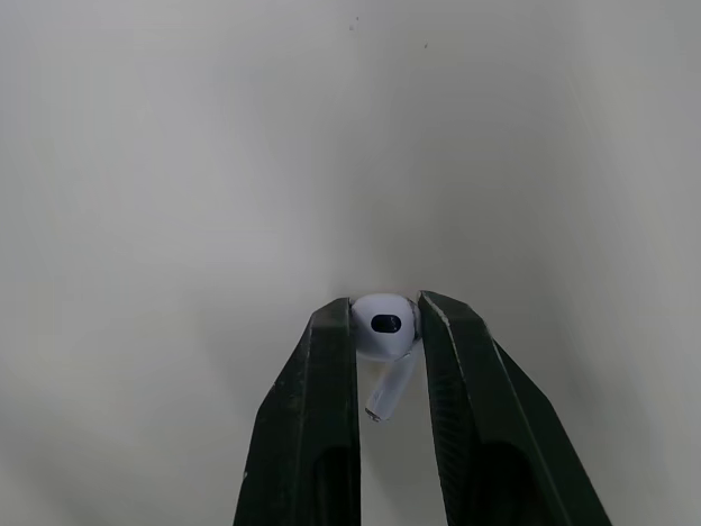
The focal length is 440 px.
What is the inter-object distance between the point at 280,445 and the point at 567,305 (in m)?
0.088

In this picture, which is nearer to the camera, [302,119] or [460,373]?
[460,373]

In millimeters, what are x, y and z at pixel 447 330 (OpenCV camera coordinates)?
(17, 12, 78)

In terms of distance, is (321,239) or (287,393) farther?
(321,239)

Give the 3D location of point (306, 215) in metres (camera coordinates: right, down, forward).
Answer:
(-0.011, -0.012, 0.110)

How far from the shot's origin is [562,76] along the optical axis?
0.103 m

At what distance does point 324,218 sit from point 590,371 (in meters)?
0.085

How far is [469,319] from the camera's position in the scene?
8.0 centimetres

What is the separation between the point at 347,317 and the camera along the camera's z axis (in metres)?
0.084

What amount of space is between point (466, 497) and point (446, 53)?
0.298 feet

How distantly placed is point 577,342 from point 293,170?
0.292 feet

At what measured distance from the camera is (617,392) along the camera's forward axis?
0.123 metres

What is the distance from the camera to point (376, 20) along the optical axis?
99mm

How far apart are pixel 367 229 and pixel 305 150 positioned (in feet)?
0.081

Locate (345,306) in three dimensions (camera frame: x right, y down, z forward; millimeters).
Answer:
(-1, 9, 90)

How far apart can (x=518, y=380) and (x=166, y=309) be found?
0.091m

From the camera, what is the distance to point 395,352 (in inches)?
3.84

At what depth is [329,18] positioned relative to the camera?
0.098m

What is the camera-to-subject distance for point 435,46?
0.100 m

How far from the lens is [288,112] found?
0.104m

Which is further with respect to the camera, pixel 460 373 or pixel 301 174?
pixel 301 174
